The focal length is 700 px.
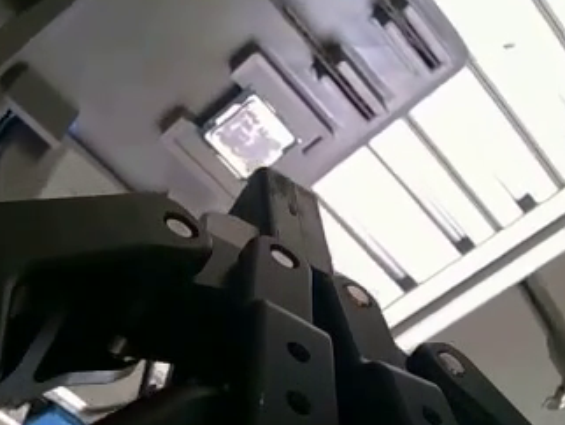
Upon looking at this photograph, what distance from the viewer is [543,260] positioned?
39.6 centimetres

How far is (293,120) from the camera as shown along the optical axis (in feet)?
1.10

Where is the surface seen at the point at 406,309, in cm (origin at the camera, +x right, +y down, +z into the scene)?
(7.3, 5.8, 41.3)

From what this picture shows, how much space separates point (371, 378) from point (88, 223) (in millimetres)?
46

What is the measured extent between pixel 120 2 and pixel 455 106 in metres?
0.17

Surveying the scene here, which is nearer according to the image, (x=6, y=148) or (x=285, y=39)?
(x=6, y=148)

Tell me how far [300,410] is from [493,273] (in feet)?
1.11

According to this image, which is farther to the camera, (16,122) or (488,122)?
(488,122)

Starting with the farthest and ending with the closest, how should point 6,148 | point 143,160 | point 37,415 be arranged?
point 143,160 > point 6,148 > point 37,415

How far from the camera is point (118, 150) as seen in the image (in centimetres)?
34.7

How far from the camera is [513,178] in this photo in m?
0.38

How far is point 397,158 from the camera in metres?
0.37

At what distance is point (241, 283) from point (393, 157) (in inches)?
10.66

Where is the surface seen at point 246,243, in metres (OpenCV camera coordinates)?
(-0.007, 0.006, 0.127)

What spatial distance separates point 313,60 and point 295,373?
0.848ft

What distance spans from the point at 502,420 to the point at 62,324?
6.6cm

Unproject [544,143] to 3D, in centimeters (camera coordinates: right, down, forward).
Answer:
(13.6, -3.6, 36.6)

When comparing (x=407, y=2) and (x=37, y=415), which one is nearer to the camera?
(x=37, y=415)

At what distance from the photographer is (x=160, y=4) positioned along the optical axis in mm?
314

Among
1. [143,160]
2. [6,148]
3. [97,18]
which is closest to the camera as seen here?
[6,148]

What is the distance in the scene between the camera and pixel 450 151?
36.6cm

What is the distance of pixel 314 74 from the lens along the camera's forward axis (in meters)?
0.33

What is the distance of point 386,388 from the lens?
0.307 ft
